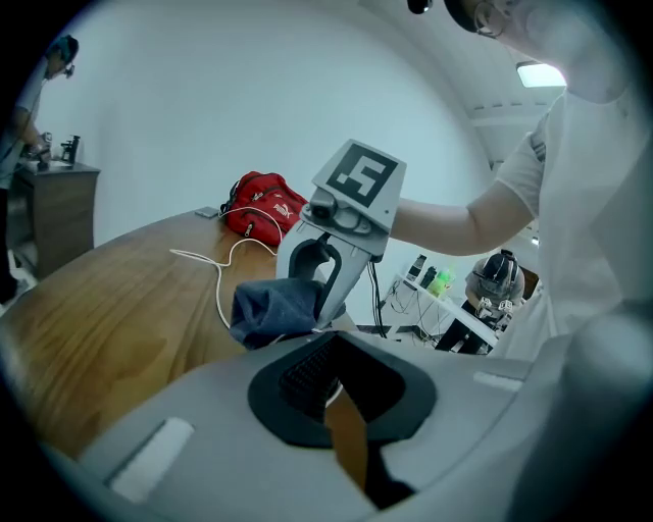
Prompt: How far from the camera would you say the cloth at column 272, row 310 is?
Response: 10.4cm

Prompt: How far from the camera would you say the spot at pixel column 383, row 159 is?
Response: 12.9cm

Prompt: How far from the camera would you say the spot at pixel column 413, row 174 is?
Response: 102.3cm

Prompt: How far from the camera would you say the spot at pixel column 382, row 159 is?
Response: 12.9cm

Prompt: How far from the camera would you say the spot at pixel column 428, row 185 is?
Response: 111.0cm

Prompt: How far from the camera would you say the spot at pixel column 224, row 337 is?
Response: 18.0cm

